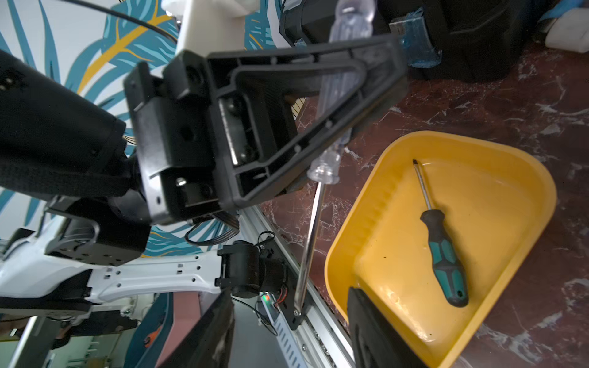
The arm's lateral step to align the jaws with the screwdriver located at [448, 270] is 17.5 cm right.
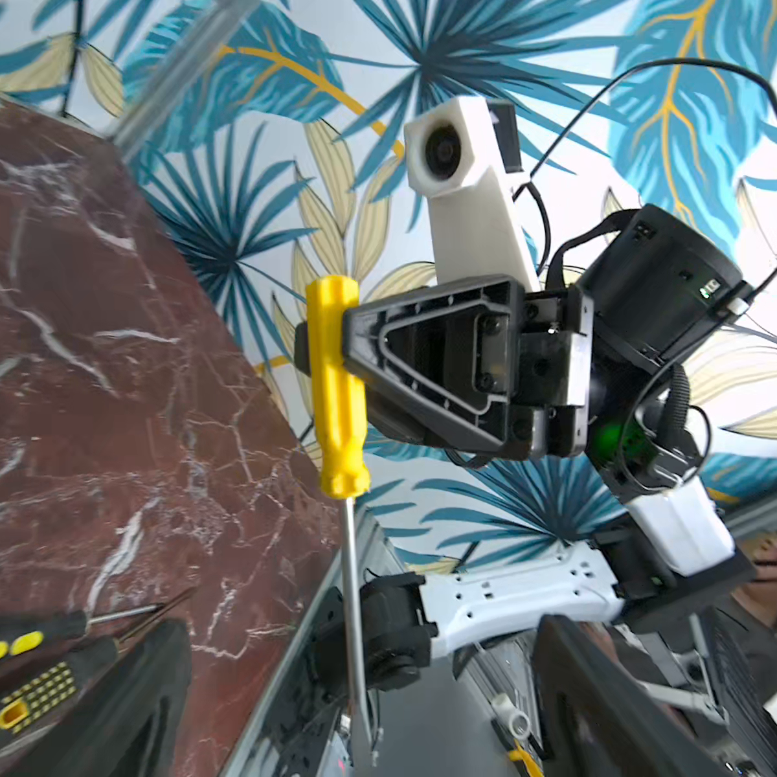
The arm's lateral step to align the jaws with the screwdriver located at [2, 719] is 20.1 cm left.
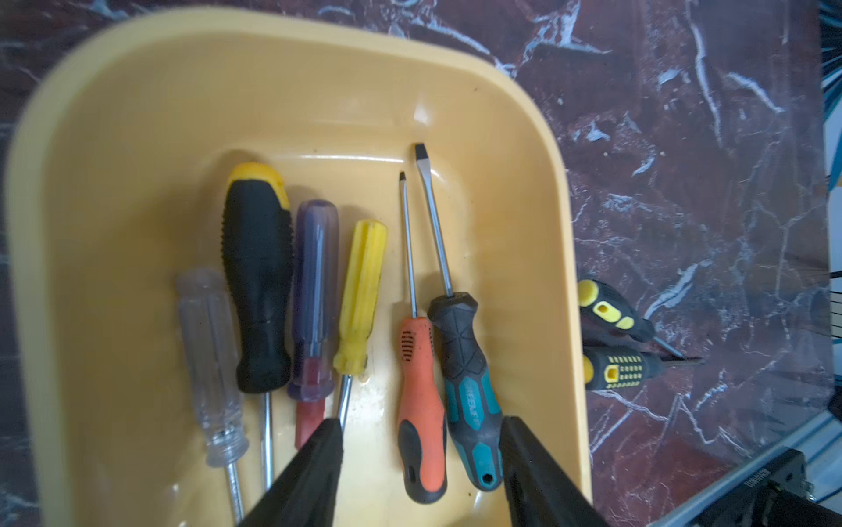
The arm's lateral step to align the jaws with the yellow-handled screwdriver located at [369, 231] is 2.4 cm left.
